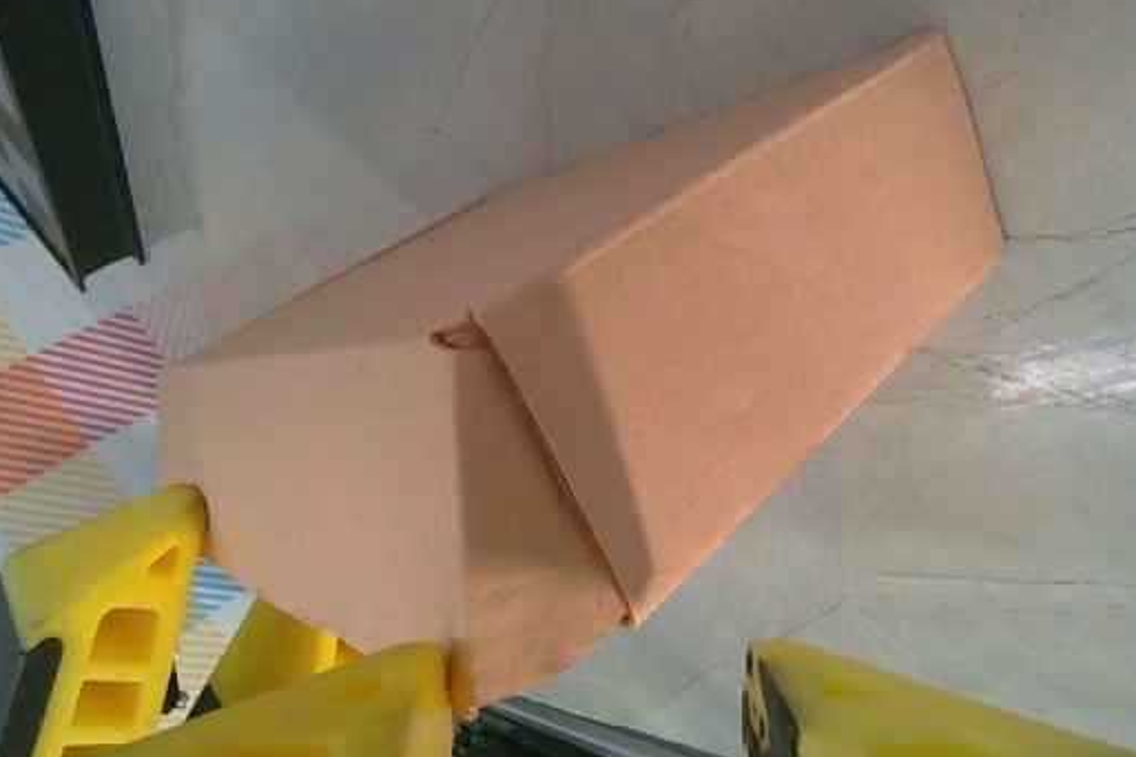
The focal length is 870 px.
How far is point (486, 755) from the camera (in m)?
0.517
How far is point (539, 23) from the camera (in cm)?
20.4
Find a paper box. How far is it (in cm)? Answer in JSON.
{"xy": [488, 441], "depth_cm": 9.0}
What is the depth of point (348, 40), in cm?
26.5
